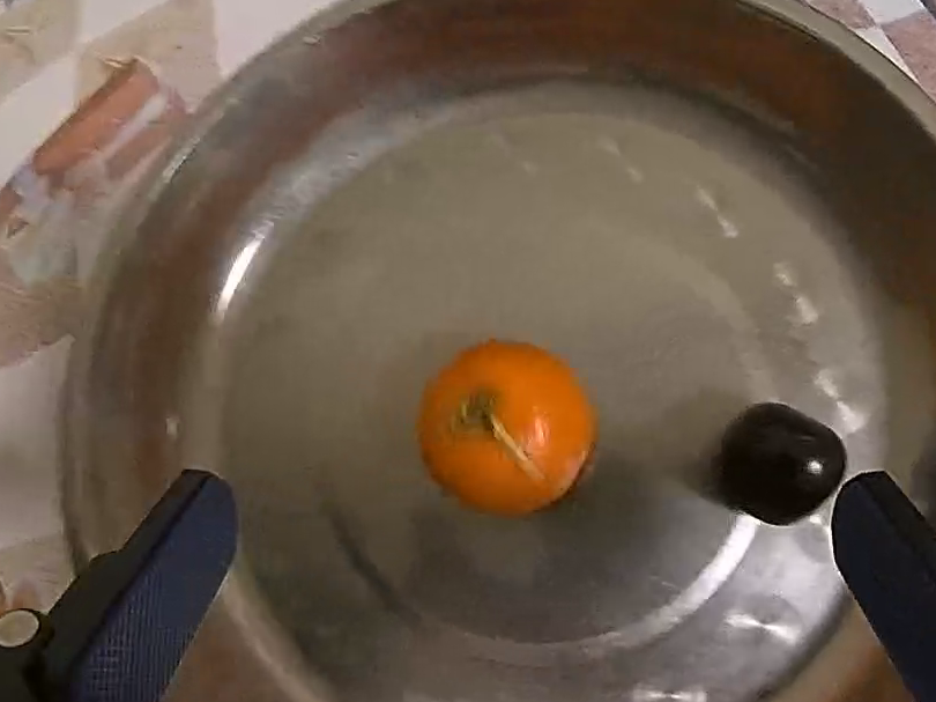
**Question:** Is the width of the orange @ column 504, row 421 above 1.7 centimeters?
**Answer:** yes

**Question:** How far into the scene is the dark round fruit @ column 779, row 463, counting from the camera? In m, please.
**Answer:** about 0.134 meters

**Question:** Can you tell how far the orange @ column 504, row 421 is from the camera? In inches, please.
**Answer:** about 5.4 inches

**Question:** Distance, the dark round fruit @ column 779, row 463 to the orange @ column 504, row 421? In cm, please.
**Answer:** about 5.6 centimeters

